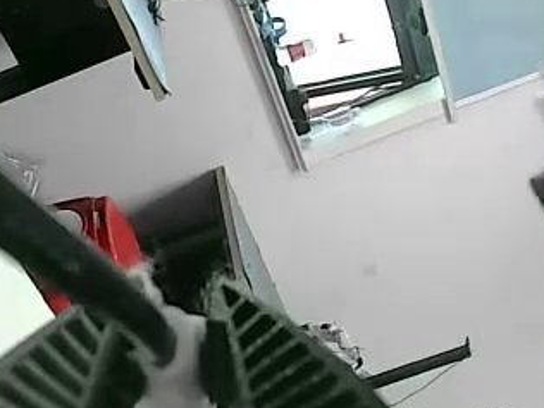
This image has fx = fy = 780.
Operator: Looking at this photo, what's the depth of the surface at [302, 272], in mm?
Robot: 2515 mm
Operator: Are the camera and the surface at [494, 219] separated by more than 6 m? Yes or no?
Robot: no
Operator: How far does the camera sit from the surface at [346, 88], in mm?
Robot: 2315 mm
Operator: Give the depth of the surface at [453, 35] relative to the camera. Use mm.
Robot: 2130 mm
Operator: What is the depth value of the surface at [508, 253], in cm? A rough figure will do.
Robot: 258 cm
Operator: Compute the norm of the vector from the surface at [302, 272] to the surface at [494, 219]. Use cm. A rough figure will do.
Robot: 62 cm
